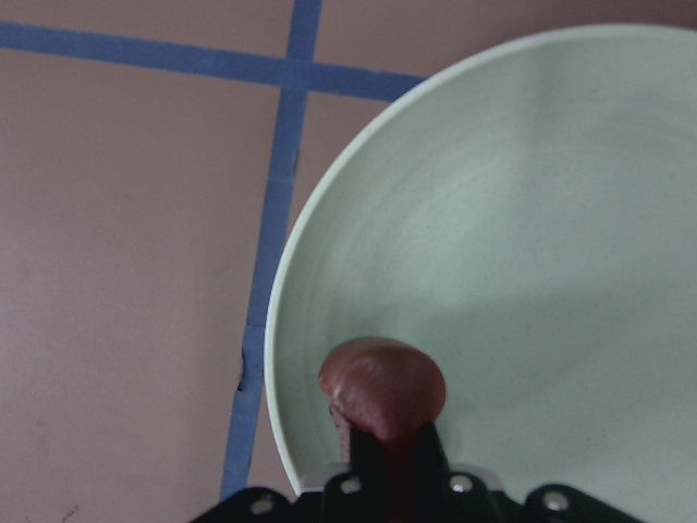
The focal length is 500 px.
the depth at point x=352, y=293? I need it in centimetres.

Roughly 17.4 cm.

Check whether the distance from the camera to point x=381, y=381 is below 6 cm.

no

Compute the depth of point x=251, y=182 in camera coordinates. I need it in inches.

It's about 7.2 in away.

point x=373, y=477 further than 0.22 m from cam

no

